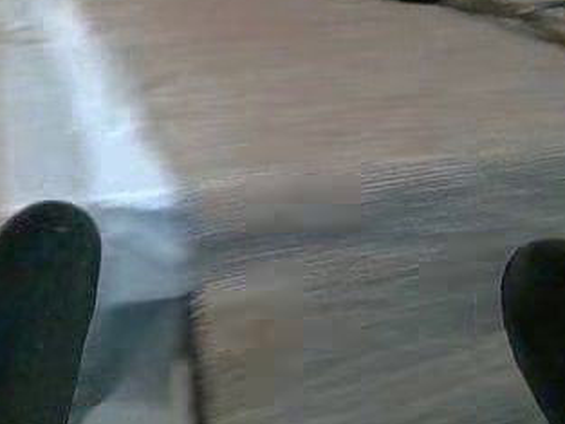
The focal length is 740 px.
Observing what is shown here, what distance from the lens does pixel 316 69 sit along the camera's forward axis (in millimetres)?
272

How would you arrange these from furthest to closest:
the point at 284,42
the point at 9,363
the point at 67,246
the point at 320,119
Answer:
the point at 284,42 → the point at 320,119 → the point at 67,246 → the point at 9,363

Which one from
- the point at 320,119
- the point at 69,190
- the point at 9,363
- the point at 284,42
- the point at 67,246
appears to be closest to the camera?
the point at 9,363

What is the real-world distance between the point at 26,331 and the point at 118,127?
0.515 ft

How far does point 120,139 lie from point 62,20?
0.393ft

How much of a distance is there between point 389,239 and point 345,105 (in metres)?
0.053

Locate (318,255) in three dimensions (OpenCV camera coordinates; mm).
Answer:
(10, 12, 211)

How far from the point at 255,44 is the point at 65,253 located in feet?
0.715

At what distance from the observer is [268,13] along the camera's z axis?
330 millimetres

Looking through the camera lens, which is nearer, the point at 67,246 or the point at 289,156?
the point at 67,246

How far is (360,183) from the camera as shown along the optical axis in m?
0.207

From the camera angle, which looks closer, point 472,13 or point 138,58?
point 138,58

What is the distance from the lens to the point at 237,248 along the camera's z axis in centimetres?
20.0

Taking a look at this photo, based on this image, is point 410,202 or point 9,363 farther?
point 410,202

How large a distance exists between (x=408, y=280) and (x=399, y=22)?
0.476 feet

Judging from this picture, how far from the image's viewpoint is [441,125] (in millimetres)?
236

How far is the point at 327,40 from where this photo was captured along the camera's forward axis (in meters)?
0.302

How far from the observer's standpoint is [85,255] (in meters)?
0.095

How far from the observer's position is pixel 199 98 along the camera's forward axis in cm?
24.3

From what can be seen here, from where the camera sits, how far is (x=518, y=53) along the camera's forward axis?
0.301 metres

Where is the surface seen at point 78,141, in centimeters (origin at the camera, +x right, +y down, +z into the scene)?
(-5.9, -2.0, 21.2)

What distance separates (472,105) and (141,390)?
0.144 metres

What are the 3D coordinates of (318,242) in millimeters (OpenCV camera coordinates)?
(10, 9, 209)
